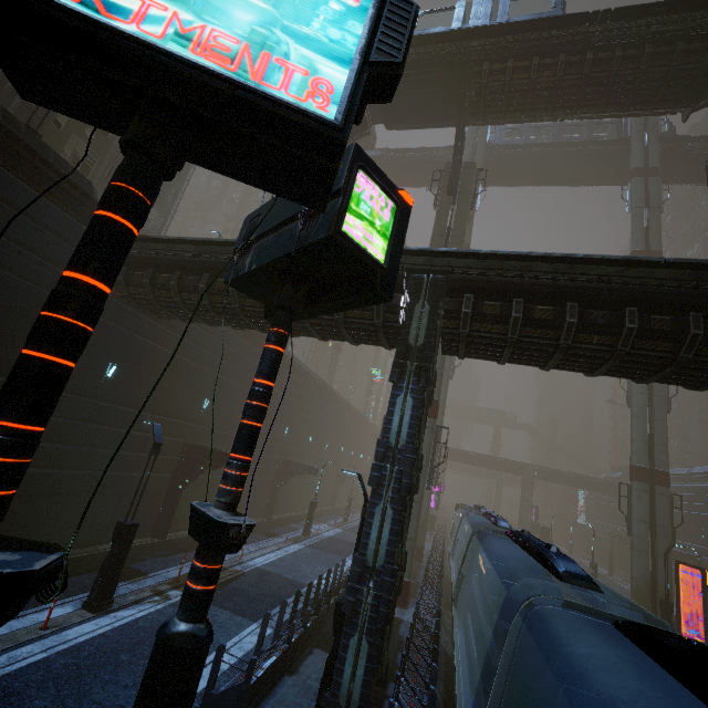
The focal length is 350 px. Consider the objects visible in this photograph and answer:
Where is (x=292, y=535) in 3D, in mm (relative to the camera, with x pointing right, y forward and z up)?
(-4458, 25703, -13213)

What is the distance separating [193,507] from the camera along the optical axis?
13.3 ft

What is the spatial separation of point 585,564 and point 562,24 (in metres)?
59.3

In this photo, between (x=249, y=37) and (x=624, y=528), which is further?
(x=624, y=528)

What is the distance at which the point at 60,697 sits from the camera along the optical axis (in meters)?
7.36

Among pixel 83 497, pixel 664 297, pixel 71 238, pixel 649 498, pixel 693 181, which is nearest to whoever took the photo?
pixel 664 297

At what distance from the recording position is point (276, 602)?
46.6 ft

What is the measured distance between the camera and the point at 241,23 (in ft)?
7.53

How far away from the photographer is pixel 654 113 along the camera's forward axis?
20984 mm

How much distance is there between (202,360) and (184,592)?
59.1 feet

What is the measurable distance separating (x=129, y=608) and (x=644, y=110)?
33311mm

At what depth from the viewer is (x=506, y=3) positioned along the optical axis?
20250 mm

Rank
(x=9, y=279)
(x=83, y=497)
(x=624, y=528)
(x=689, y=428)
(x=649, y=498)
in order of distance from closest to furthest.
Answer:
(x=9, y=279)
(x=83, y=497)
(x=649, y=498)
(x=624, y=528)
(x=689, y=428)

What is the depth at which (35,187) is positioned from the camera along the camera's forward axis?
12047mm

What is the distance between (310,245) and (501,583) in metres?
8.37

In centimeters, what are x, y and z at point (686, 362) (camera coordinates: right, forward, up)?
(852, 908, -21)

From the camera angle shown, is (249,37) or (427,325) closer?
(249,37)

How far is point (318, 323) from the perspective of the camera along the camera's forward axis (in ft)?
41.3

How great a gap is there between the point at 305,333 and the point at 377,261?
384 inches

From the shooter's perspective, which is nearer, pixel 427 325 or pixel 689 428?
pixel 427 325

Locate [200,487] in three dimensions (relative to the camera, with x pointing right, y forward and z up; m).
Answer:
(-9.30, 21.48, -8.09)

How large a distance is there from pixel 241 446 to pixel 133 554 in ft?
52.9

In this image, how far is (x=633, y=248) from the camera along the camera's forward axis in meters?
30.4
